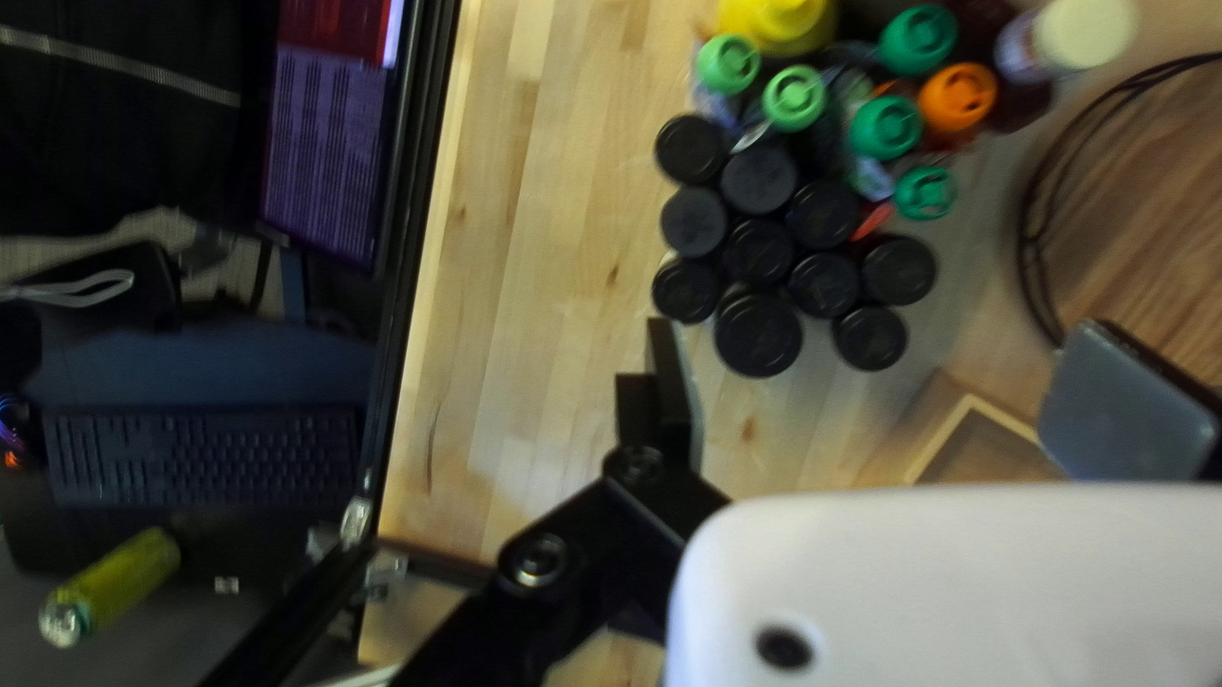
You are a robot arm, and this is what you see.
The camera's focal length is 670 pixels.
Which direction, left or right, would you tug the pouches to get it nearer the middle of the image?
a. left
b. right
a.
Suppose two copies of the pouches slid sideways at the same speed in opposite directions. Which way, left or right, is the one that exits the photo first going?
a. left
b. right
b.
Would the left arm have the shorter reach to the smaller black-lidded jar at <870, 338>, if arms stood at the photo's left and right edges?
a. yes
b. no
b.
